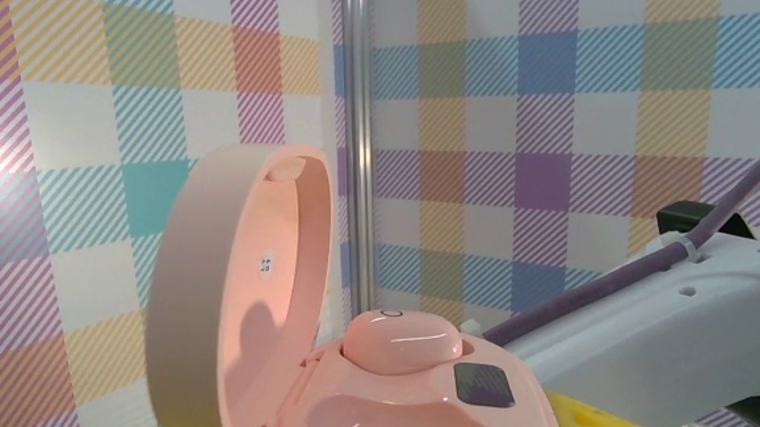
true distance the pink earbud near (x=389, y=340) to the lid near (x=205, y=402) - 0.03 m
the pink earbud camera depth - 0.09 m
the pink earbud tip-to-tip length - 0.02 m
